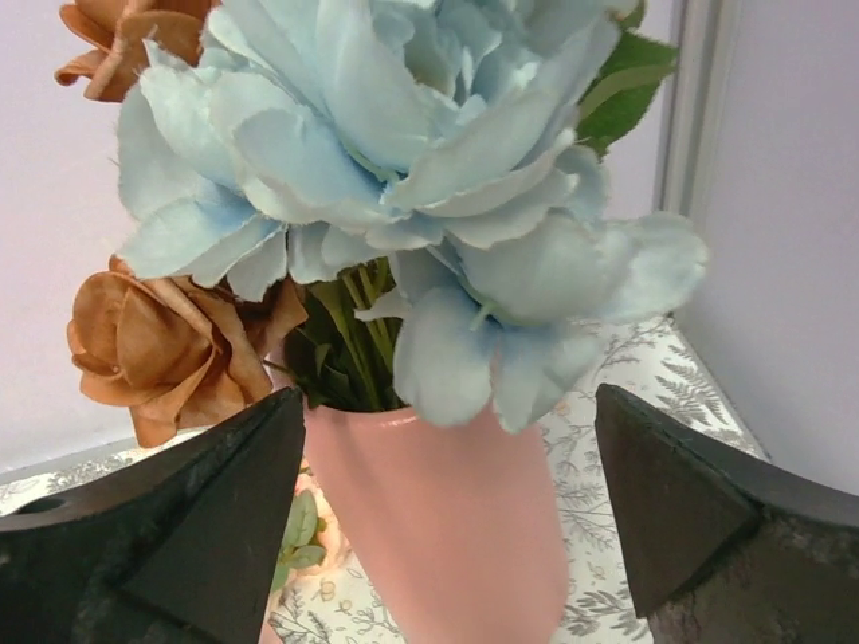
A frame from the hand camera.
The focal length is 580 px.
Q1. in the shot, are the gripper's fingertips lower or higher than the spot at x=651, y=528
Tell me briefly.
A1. In the shot, the gripper's fingertips appear higher than the spot at x=651, y=528.

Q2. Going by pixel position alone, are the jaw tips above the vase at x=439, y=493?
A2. Yes.

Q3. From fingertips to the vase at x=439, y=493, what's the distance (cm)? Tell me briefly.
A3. About 7.7 centimetres from the vase at x=439, y=493.

